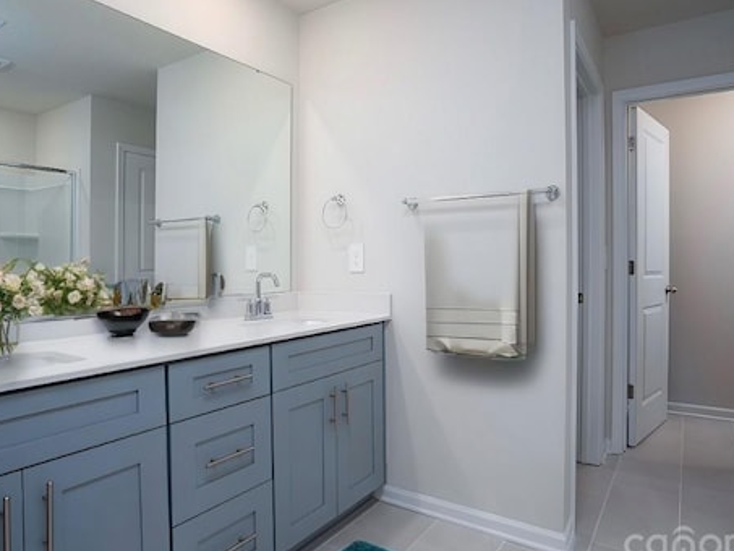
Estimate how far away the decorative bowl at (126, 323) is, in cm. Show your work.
Opposite edges: (96, 316), (149, 310)
True size ≈ 18.8 cm
Size in pixels = √((149 - 96)² + (316 - 310)²) = 53 px
Focal length ≈ 540 px
Distance = focal length · true size / size in pixels = 540 · 18.8 / 53 = 191.5 cm
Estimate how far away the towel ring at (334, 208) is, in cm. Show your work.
Opposite edges: (336, 193), (336, 228)
True size ≈ 17.2 cm
Size in pixels = 228 - 193 = 35 px
Distance = focal length · true size / size in pixels = 540 · 17.2 / 35 = 265.4 cm
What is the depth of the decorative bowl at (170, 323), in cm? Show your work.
Opposite edges: (147, 325), (196, 324)
True size ≈ 17.7 cm
Size in pixels = √((196 - 147)² + (325 - 324)²) = 49 px
Distance = focal length · true size / size in pixels = 540 · 17.7 / 49 = 195.1 cm
